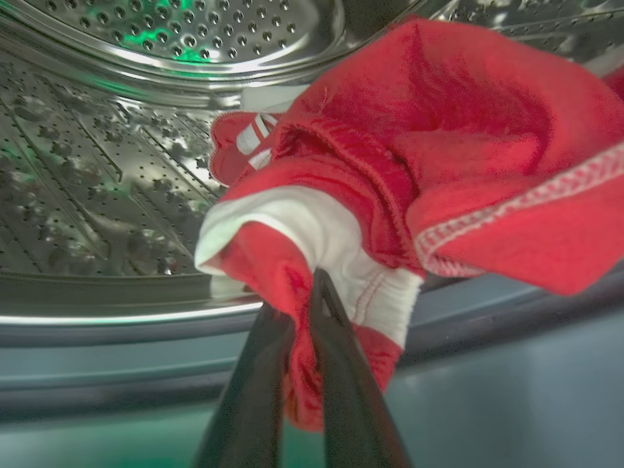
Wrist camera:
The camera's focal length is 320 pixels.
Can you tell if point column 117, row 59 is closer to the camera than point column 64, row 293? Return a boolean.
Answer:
False
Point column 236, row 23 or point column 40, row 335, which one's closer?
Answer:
Point column 40, row 335.
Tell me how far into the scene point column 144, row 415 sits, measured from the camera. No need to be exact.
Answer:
0.11 m.
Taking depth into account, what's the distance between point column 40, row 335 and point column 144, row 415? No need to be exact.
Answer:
0.06 m.
